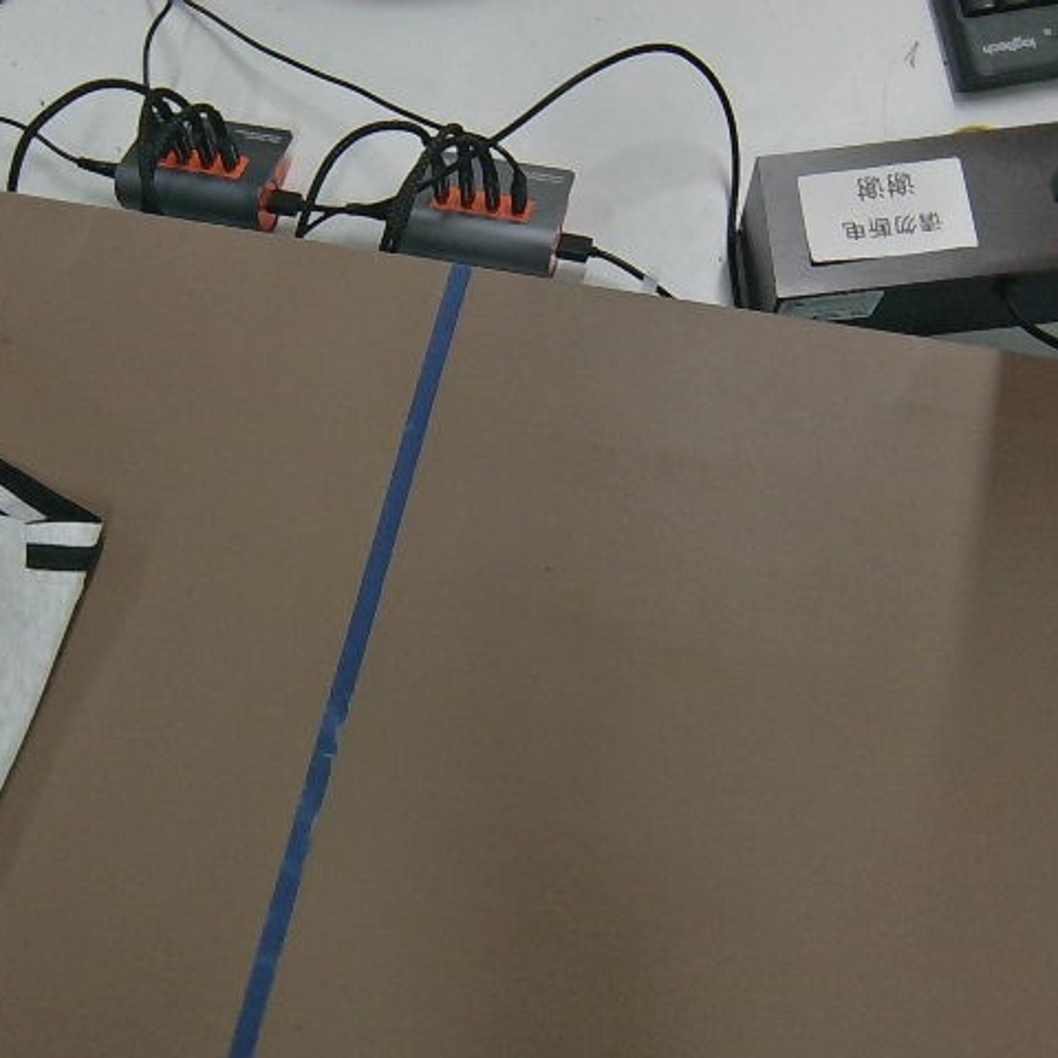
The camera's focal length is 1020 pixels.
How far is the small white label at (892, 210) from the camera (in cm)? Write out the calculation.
Actual size ≈ 8.0 cm
Edge pixels: (804, 221), (969, 201)
Apparent size = sqrt((969 - 804)^2 + (221 - 201)^2) = 166 px
Depth = focal length * actual size / apparent size = 1020 * 8.0 / 166 = 49.2 cm
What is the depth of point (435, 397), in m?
0.47
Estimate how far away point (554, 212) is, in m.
0.57
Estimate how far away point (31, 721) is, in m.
0.46
